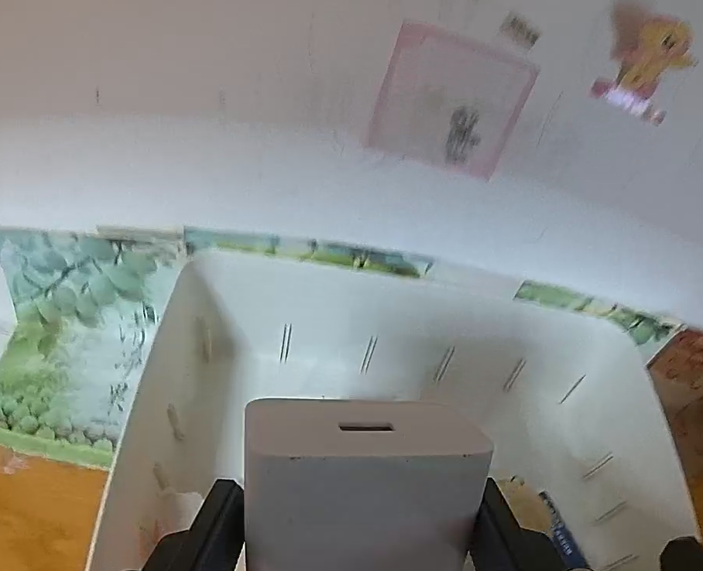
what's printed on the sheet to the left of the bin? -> It has a green and pale blue leafy pattern with rounded green shapes near the bottom.
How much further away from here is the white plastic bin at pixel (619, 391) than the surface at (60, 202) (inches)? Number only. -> 1.7
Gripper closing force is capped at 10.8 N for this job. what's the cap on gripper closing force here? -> The closing force is capped at 10.8 N.
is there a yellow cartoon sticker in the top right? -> yes, there is
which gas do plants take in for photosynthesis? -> carbon dioxide
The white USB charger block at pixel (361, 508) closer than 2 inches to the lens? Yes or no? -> No.
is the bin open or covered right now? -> open, no lid on it
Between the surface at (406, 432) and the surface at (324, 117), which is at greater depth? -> surface at (324, 117)
